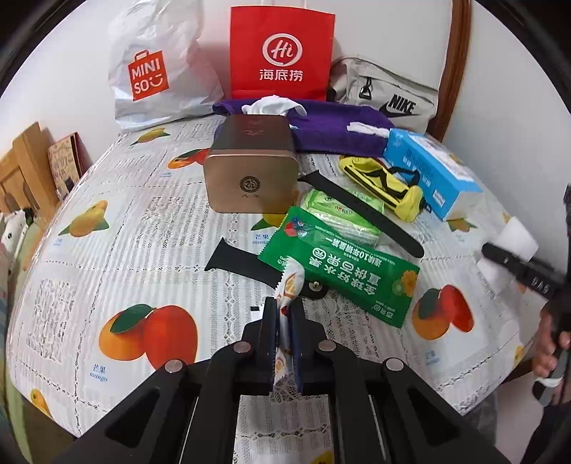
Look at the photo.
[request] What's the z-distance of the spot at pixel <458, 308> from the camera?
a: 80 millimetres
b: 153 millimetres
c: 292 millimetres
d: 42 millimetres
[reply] b
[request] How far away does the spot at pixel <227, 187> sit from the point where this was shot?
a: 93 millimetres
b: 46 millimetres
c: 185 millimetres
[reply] c
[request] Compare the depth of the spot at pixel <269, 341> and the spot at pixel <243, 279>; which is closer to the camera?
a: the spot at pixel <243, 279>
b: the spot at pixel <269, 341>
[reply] b
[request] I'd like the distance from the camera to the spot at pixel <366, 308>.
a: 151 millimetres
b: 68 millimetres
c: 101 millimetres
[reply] a
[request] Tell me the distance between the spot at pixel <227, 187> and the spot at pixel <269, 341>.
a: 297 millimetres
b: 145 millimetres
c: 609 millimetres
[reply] b
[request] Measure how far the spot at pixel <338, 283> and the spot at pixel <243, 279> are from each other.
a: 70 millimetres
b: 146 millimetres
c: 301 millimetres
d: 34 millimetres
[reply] a
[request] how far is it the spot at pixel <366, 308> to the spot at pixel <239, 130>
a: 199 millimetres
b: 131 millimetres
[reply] a
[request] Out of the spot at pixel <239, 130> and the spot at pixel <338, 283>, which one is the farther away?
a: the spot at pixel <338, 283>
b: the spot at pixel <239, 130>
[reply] b
